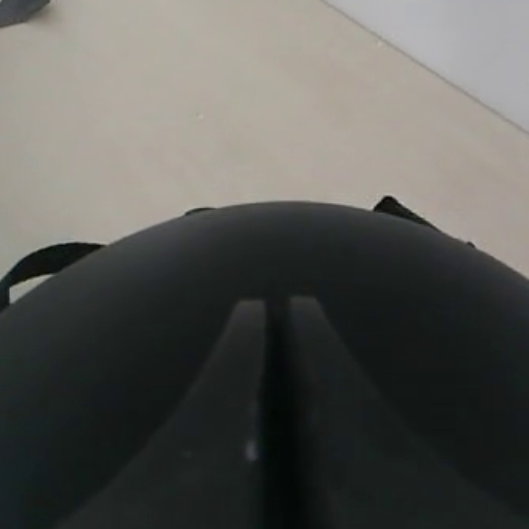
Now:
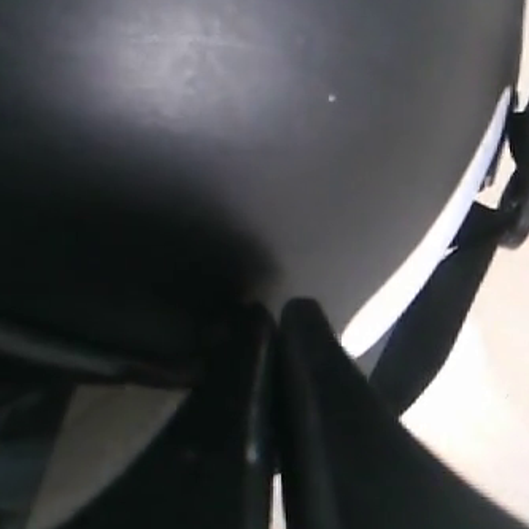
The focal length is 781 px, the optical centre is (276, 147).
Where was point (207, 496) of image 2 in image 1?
on the gripper
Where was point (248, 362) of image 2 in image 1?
on the gripper
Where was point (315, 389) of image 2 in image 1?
on the gripper
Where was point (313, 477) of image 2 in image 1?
on the gripper
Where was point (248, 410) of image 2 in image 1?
on the gripper
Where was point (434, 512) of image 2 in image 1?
on the gripper
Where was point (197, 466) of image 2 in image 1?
on the gripper
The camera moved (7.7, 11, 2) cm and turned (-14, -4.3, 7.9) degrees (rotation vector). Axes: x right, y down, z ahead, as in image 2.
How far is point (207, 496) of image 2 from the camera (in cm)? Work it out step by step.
Same point in image 1: it moves with the camera, so can't triangulate
Depth by eye: about 6.8 cm
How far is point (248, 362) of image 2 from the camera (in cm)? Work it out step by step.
Same point in image 1: it moves with the camera, so can't triangulate
Depth by eye: about 9.4 cm
